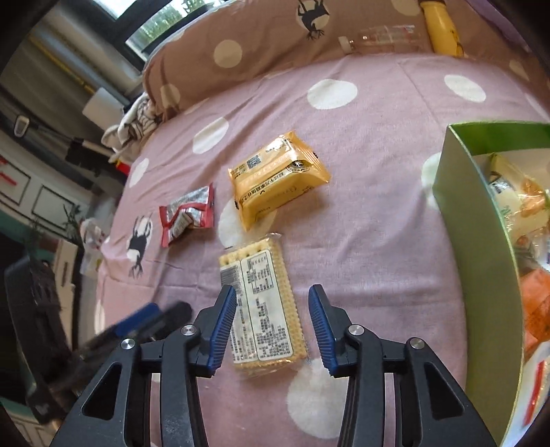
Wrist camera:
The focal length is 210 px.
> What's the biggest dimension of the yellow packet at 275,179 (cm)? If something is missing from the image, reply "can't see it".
8.4
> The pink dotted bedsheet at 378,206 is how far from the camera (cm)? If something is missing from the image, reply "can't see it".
15.4
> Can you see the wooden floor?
No.
